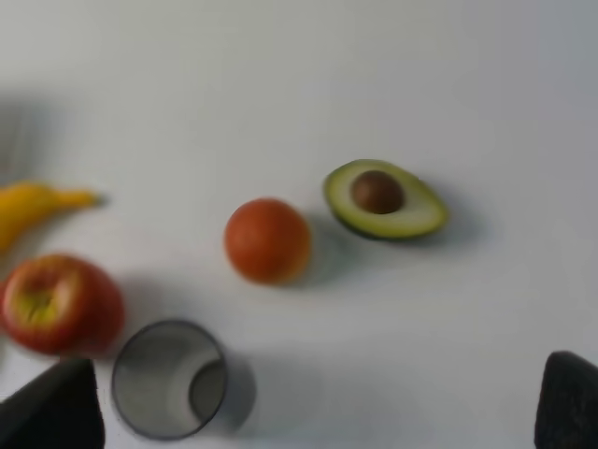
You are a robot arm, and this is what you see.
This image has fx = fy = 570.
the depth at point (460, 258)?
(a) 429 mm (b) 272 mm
a
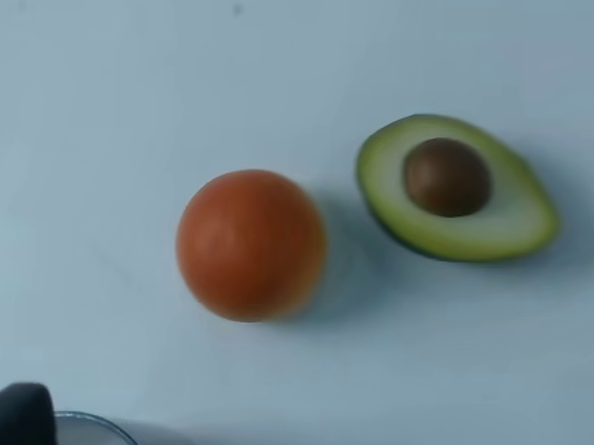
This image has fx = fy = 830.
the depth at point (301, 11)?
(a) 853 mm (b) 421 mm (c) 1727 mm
b
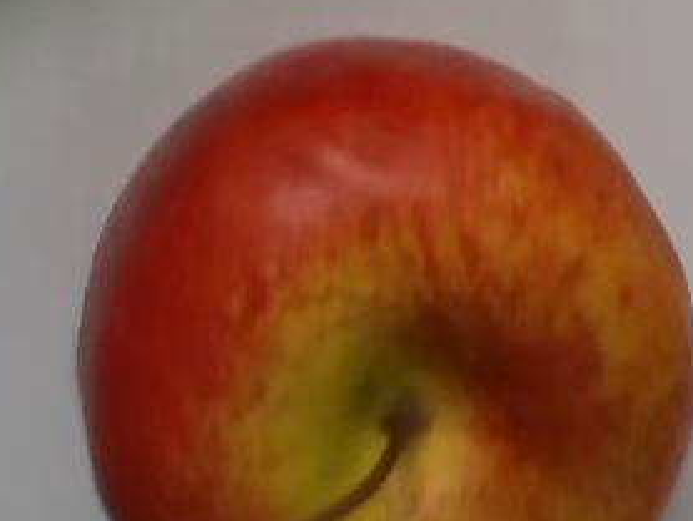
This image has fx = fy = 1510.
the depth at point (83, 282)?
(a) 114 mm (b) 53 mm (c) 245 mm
c
